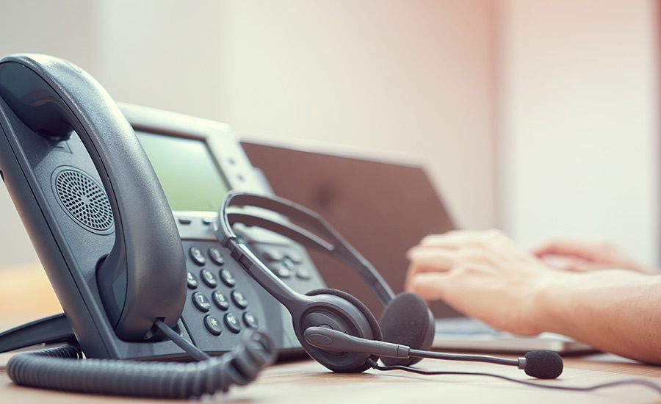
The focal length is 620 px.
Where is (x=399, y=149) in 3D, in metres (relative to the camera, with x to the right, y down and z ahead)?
(0.20, -0.15, 1.76)

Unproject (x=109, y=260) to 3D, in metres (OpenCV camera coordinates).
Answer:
(-0.12, 0.03, 0.33)

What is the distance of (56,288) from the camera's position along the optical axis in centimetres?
33

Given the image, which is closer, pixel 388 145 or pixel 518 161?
pixel 388 145

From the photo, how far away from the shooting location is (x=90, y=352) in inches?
12.8

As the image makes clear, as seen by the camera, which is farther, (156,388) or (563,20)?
(563,20)

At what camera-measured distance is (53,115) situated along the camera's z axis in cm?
36

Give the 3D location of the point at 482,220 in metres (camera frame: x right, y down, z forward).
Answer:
(0.51, 0.06, 2.07)

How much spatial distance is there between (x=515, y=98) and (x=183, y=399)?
205 cm

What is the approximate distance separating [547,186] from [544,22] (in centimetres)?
56

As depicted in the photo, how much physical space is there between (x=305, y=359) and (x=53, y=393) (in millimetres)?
216

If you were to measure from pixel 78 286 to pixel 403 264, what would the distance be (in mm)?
553

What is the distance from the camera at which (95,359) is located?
11.7 inches

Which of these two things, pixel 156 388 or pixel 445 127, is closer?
pixel 156 388

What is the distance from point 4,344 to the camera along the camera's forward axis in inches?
15.0

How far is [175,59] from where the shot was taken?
127cm

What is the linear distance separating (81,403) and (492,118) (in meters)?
2.05

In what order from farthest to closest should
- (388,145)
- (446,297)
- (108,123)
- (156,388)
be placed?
(388,145), (446,297), (108,123), (156,388)

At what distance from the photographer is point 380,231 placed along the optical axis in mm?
825

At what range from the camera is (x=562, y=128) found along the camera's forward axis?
2.01 meters

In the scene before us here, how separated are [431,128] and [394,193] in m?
1.04

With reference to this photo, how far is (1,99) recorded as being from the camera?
0.37 m

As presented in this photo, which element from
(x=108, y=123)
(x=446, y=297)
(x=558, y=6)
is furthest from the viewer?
(x=558, y=6)
